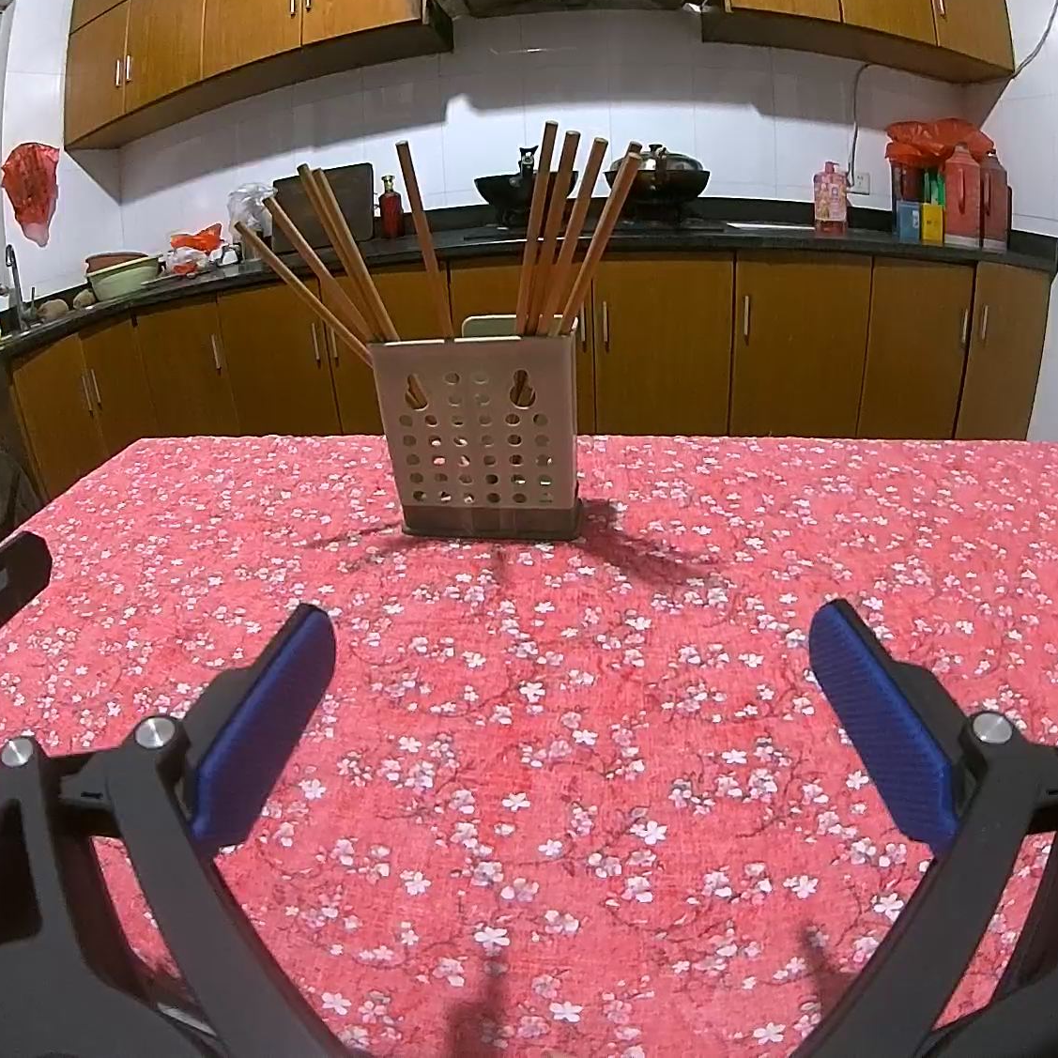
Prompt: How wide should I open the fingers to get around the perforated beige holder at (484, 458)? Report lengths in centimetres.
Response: My estimate is 12.9 centimetres.

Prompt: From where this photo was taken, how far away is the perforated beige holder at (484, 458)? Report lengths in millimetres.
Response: Maybe 381 millimetres.

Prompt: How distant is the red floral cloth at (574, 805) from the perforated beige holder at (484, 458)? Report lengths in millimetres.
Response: ~232 millimetres

